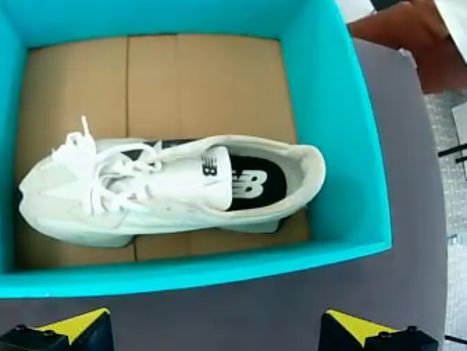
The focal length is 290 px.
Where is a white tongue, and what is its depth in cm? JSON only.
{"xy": [200, 178], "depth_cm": 22.6}
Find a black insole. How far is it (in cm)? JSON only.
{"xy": [259, 180], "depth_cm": 27.6}
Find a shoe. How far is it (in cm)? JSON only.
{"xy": [102, 192], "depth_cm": 22.2}
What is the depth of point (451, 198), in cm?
141.3
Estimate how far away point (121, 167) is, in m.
0.23
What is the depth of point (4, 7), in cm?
19.9
